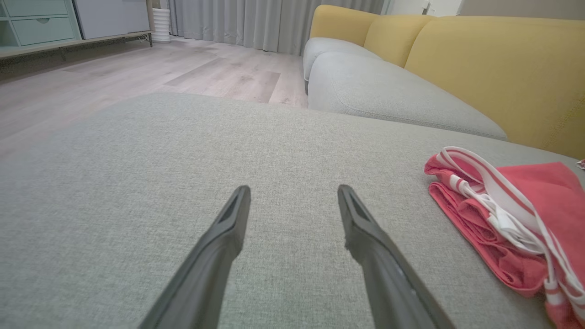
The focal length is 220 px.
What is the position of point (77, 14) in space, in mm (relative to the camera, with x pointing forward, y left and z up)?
(1479, 1534, 1142)

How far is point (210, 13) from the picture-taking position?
121.15 inches

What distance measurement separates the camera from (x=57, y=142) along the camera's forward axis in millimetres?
242

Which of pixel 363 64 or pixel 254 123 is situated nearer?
pixel 254 123

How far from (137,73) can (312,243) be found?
200.8 cm

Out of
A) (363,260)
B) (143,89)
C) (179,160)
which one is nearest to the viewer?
(363,260)

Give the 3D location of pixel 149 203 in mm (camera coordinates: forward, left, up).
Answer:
(181, 117, -23)

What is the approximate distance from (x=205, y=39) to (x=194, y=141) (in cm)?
377.2

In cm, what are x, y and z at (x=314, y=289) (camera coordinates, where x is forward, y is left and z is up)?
(14.7, -1.4, -7.6)

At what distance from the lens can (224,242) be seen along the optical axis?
0.075m

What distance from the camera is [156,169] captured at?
214 millimetres

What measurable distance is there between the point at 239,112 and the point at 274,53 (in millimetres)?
3299

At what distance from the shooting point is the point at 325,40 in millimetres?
2101

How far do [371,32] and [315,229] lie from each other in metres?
2.703

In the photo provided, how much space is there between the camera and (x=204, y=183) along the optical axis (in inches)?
8.09

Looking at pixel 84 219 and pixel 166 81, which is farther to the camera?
pixel 166 81

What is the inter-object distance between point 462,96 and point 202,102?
1053 mm

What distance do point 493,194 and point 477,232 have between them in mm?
36

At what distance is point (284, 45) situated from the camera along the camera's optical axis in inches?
129.76

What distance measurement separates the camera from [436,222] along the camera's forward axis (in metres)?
0.205

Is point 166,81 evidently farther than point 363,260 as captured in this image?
Yes

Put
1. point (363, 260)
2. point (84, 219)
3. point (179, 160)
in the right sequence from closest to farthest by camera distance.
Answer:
1. point (363, 260)
2. point (84, 219)
3. point (179, 160)

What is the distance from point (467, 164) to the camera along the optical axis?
213 millimetres
